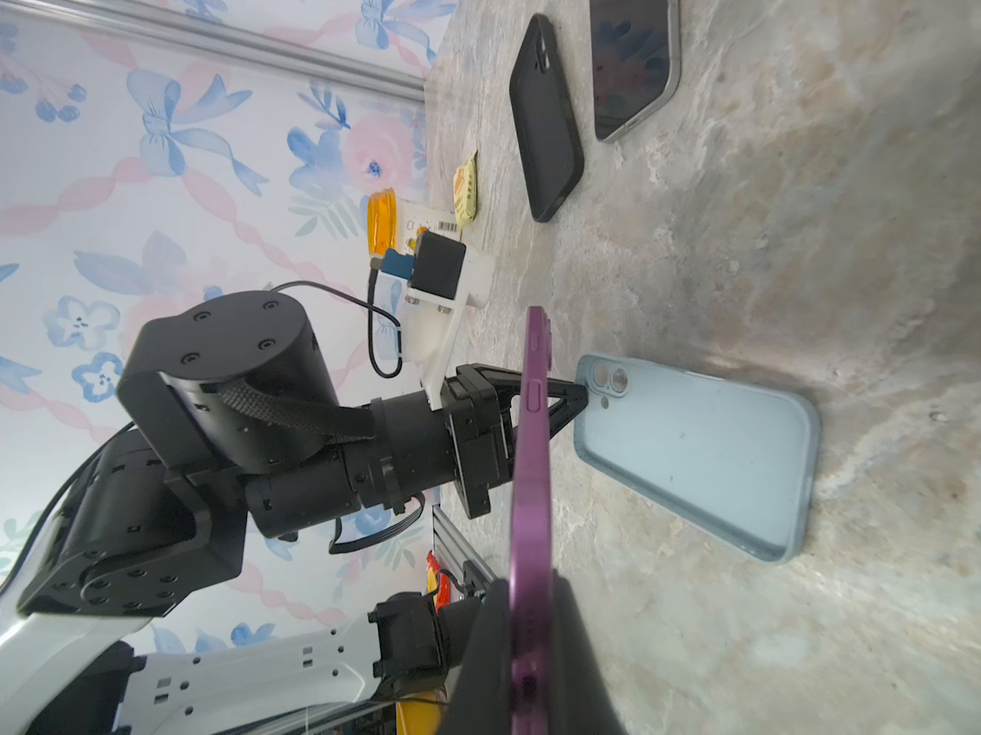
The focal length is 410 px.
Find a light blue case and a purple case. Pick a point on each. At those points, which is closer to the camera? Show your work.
Light blue case: at (708, 442), depth ≈ 22.1 cm
Purple case: at (532, 598), depth ≈ 7.2 cm
Depths: 7.2 < 22.1
Closer to the camera: purple case
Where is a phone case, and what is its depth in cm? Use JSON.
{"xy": [549, 146], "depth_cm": 34.6}
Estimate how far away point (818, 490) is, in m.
0.17
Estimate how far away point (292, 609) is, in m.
0.67
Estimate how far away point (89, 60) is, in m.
0.57
